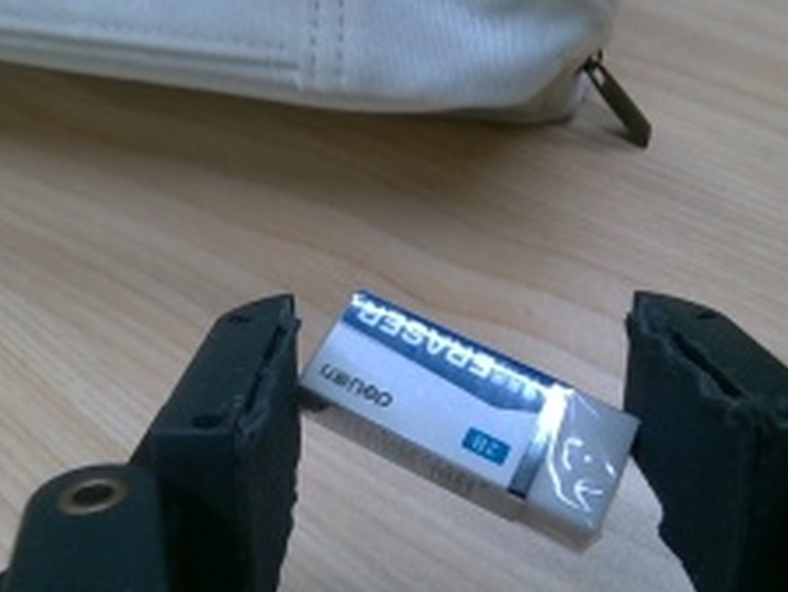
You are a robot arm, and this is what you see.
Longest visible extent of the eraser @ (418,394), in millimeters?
~36 millimeters
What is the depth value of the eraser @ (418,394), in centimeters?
~9 centimeters
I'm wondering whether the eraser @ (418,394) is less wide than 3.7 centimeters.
Yes
